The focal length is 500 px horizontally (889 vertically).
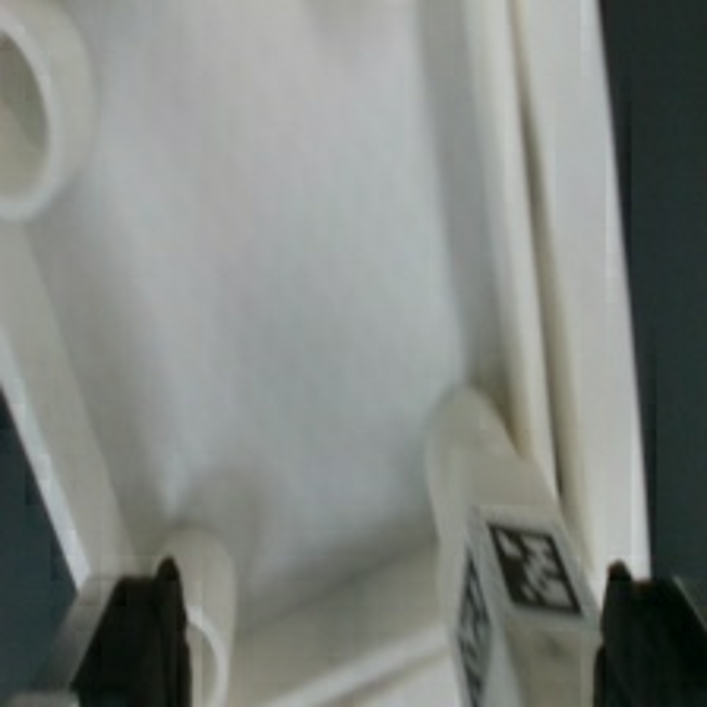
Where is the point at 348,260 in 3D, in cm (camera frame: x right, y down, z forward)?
(-0.4, -1.8, 18.2)

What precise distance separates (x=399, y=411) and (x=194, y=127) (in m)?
0.095

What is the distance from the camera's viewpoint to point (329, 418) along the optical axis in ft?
0.643

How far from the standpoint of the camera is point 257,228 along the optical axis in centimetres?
17.8

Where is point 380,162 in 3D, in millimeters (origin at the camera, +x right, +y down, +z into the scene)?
(8, -37, 175)

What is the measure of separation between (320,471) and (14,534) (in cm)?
12.3

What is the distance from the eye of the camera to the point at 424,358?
0.192m

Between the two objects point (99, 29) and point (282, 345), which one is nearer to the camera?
point (99, 29)

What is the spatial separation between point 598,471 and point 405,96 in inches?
4.09

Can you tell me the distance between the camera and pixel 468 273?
0.610ft

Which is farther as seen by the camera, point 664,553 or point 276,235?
point 664,553

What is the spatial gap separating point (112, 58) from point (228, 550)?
112mm

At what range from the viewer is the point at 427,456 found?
0.646ft

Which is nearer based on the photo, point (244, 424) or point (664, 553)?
point (244, 424)

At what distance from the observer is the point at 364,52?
0.167 meters

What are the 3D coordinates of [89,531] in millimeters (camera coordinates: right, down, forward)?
(-99, 38, 184)

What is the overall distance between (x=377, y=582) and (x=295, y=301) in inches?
2.99

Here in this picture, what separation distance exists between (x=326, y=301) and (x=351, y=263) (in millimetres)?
12

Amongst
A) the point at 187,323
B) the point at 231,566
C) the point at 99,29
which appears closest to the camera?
the point at 99,29

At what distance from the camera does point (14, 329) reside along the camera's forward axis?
0.169 meters

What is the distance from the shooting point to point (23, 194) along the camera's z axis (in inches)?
6.50

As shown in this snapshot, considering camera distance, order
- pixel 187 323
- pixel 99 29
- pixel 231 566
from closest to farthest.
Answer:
1. pixel 99 29
2. pixel 187 323
3. pixel 231 566

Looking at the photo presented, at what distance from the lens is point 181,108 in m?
0.167
